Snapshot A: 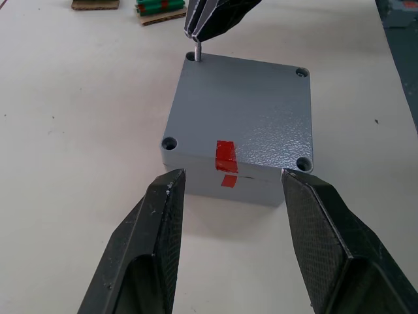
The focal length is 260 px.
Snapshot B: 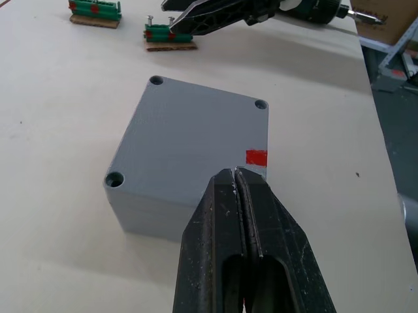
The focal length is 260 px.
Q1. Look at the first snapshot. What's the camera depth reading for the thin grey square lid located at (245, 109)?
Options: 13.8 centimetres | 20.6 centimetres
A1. 13.8 centimetres

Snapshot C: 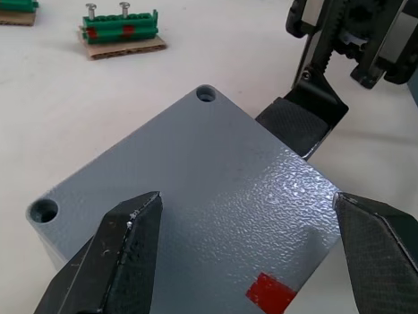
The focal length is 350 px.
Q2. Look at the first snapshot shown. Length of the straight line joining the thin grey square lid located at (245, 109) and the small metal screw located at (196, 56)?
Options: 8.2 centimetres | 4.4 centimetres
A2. 4.4 centimetres

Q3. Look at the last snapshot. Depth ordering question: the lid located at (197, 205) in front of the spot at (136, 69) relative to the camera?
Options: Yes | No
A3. Yes

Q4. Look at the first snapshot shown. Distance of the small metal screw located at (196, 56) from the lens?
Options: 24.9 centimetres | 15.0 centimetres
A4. 15.0 centimetres

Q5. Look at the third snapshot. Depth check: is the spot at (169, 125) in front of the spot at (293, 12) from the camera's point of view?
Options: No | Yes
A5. Yes

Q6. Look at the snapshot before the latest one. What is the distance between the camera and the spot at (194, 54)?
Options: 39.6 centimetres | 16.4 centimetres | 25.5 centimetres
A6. 25.5 centimetres

